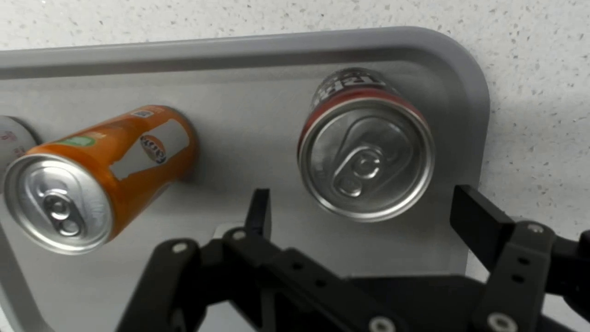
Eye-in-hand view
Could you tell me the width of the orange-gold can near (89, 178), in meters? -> About 0.056 m.
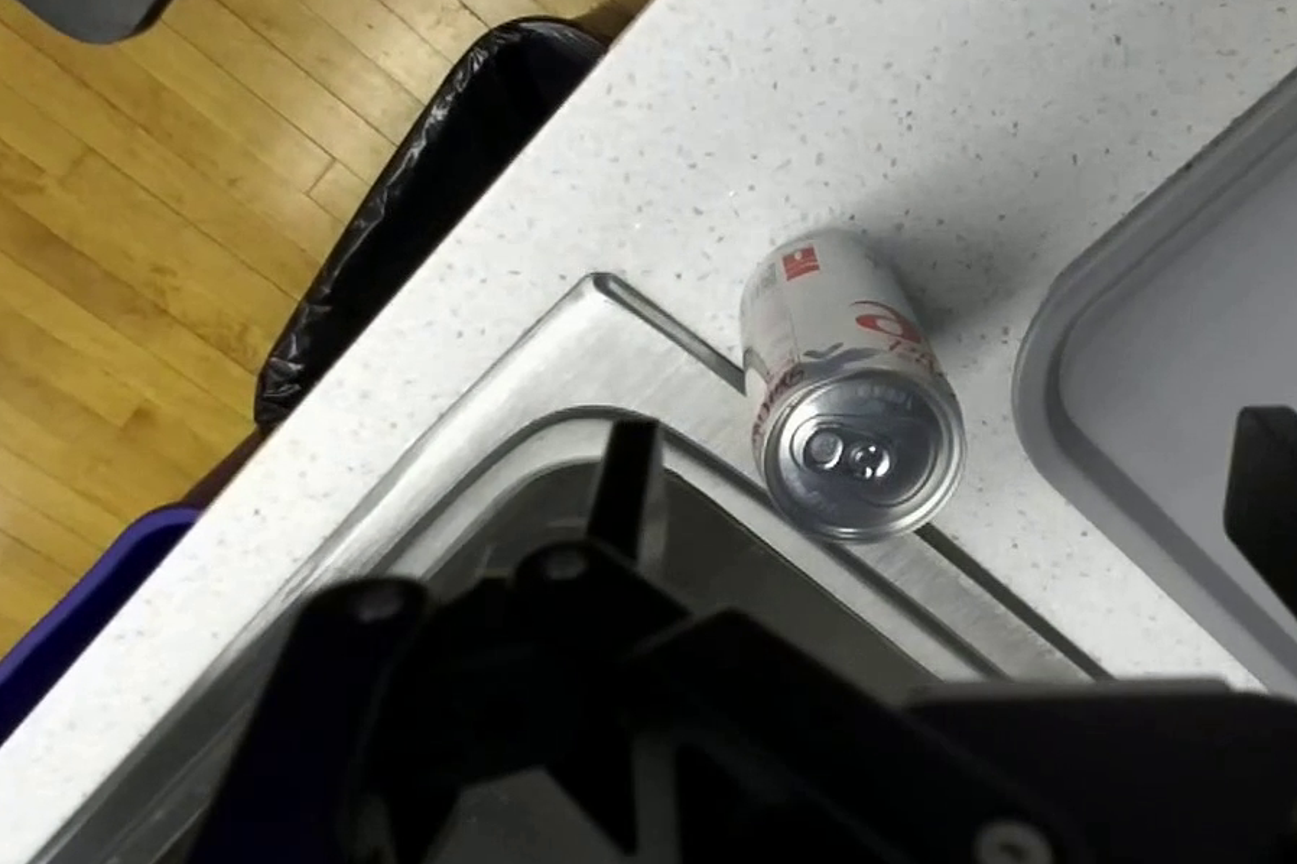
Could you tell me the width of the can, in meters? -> About 0.053 m.
